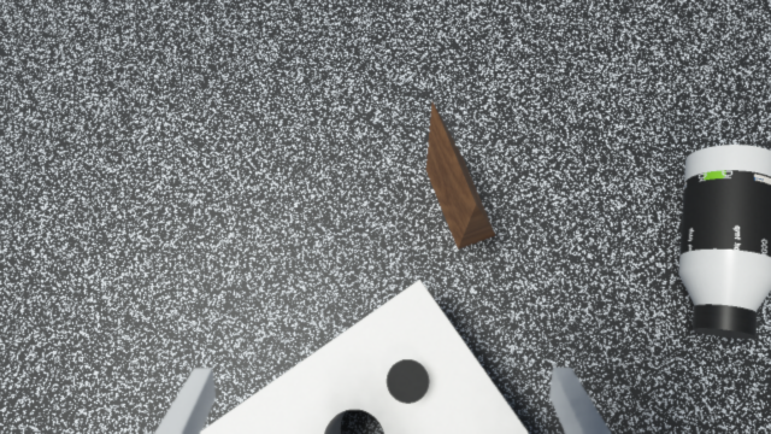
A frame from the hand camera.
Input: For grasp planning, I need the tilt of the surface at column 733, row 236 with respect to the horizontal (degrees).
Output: 21
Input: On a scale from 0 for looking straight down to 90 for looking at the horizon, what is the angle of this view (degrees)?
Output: 15
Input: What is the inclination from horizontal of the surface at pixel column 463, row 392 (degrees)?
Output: 0
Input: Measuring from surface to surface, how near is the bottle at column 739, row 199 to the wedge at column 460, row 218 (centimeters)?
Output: 10.5
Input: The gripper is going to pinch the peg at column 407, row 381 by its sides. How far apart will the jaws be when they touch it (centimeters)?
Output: 1.9
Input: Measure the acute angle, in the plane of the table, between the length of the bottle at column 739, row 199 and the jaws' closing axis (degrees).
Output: 79
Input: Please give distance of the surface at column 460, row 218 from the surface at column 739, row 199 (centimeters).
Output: 15.0
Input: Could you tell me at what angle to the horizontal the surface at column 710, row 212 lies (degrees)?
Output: 49
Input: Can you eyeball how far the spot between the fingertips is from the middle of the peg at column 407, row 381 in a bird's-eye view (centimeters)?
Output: 0.7
